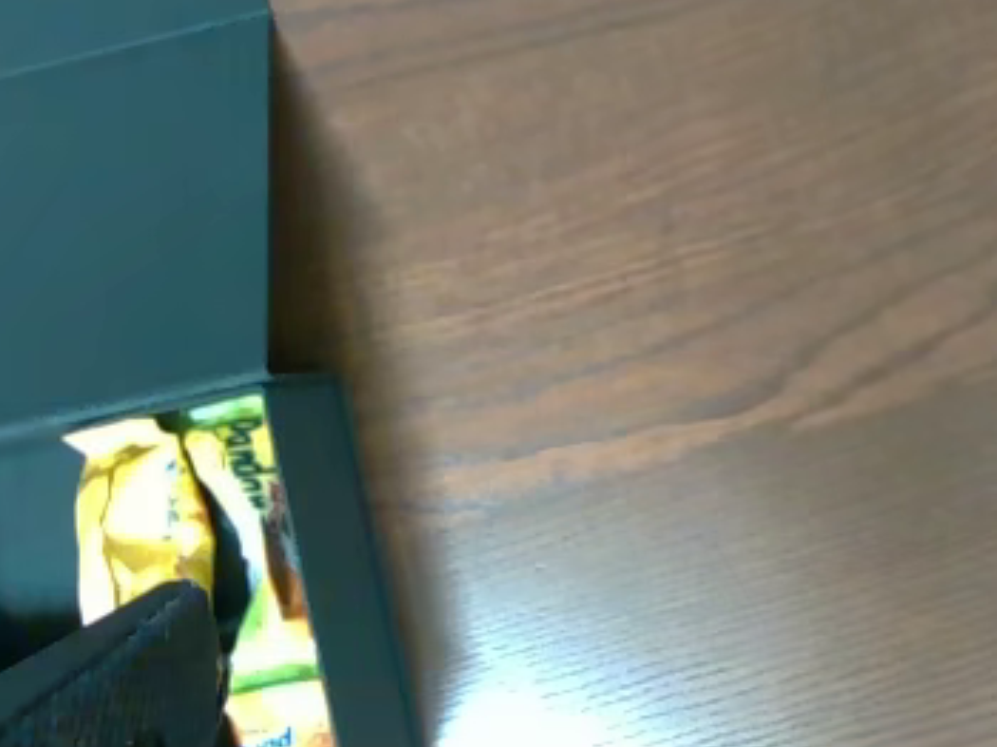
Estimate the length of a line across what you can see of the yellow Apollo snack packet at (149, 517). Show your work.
Real size ≈ 4.9 cm
Edge pixels: (79, 524), (207, 513)
Size in pixels = sqrt((207 - 79)^2 + (524 - 513)^2) = 128 px
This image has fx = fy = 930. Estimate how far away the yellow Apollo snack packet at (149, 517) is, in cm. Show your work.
Depth = focal length * real size / size in pixels = 930 * 4.9 / 128 = 35.6 cm
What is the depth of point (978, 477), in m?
0.400
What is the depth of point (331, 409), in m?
0.391
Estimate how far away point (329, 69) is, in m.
0.414
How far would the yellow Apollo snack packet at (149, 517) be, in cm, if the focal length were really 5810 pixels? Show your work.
Depth = focal length * real size / size in pixels = 5810 * 4.9 / 128 = 222.4 cm
